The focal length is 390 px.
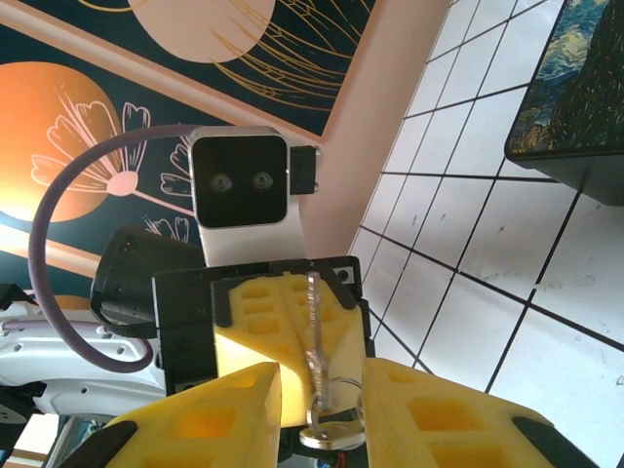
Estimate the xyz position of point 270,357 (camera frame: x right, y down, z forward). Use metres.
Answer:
(-0.012, 0.034, 0.109)

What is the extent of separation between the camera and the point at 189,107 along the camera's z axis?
2.187 feet

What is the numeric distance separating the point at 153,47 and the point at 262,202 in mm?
608

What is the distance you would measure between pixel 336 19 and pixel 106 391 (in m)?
0.67

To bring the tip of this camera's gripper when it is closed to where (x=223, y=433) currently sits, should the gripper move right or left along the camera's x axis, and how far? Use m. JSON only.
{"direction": "left", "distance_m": 0.018}

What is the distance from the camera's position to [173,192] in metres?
0.69

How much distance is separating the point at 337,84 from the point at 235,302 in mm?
648

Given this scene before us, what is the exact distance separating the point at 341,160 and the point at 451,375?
1.536 ft

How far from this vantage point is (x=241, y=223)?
17.4 cm

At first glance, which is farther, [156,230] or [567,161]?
[156,230]

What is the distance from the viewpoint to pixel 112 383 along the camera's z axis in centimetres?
37.9

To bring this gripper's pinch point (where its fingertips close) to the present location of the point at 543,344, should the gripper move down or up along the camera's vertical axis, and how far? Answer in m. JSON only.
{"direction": "down", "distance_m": 0.041}

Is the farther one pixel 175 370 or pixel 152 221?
pixel 152 221

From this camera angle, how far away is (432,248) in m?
0.44

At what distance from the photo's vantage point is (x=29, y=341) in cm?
32.3

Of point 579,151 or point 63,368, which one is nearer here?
point 579,151

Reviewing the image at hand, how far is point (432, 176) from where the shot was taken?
0.50 metres

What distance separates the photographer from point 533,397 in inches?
10.32

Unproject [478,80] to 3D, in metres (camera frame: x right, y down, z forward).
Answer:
(0.207, -0.196, 0.475)

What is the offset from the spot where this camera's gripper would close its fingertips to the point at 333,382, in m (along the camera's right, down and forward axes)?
(0.004, 0.006, 0.014)

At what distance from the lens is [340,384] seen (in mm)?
110

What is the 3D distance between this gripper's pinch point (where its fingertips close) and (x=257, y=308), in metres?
0.05

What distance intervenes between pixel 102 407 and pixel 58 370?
81 millimetres

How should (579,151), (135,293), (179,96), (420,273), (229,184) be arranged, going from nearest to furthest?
(229,184) → (579,151) → (135,293) → (420,273) → (179,96)

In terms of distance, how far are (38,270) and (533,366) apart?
0.31 m

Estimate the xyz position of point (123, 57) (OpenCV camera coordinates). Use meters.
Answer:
(-0.313, -0.301, 0.633)

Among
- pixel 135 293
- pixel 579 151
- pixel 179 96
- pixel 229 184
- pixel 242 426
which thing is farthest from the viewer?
pixel 179 96
